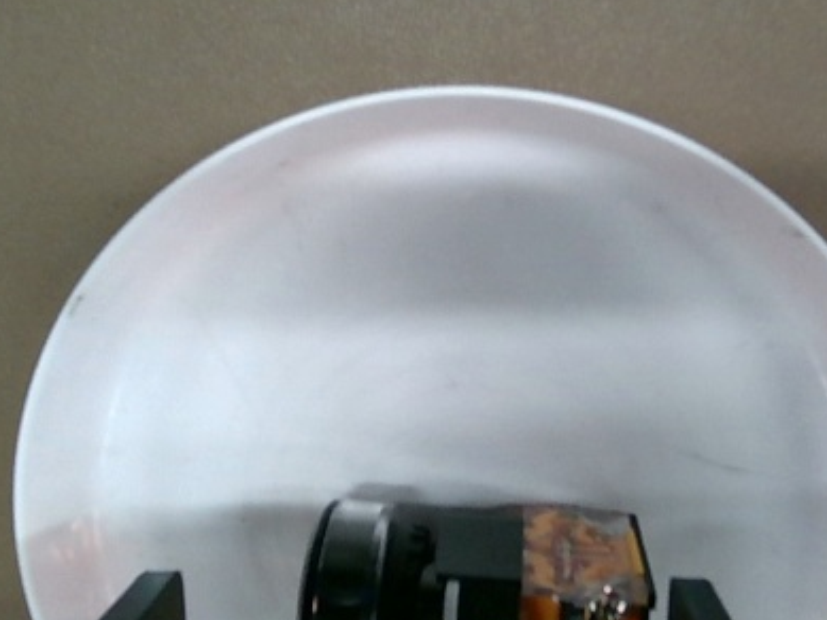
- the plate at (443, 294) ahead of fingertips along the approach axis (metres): 0.015
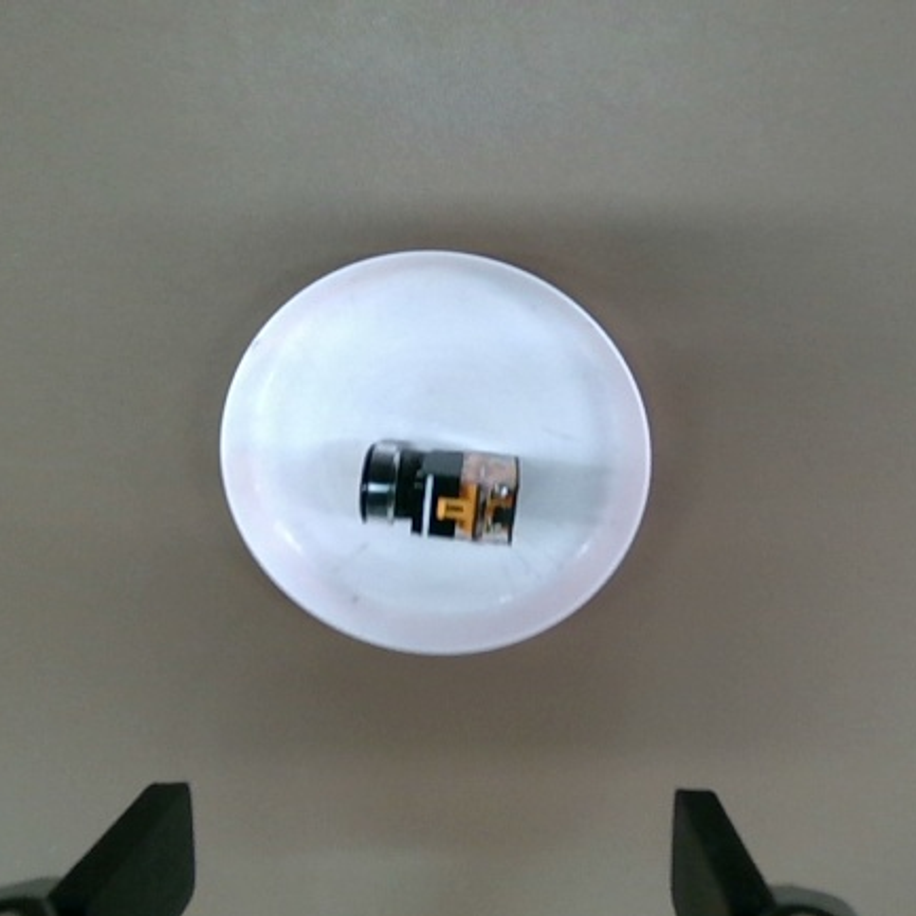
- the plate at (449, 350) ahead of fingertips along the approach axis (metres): 0.199
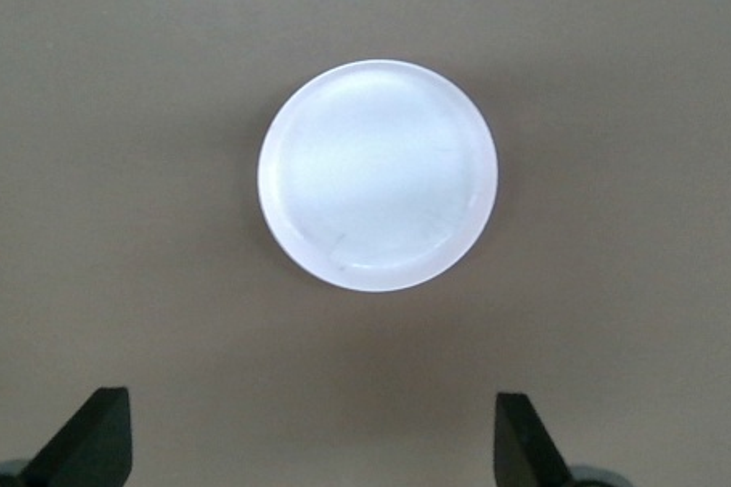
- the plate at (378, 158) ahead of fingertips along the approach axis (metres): 0.338
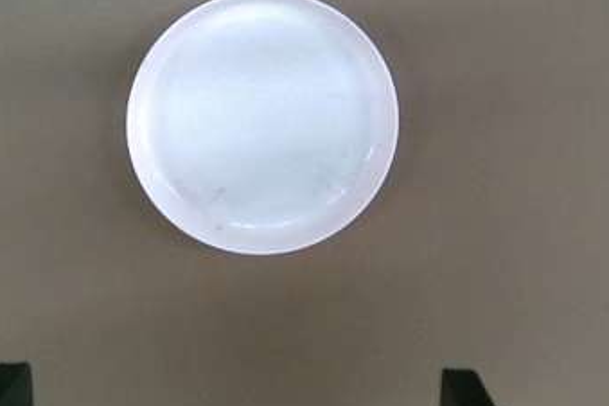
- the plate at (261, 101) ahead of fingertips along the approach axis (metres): 0.329
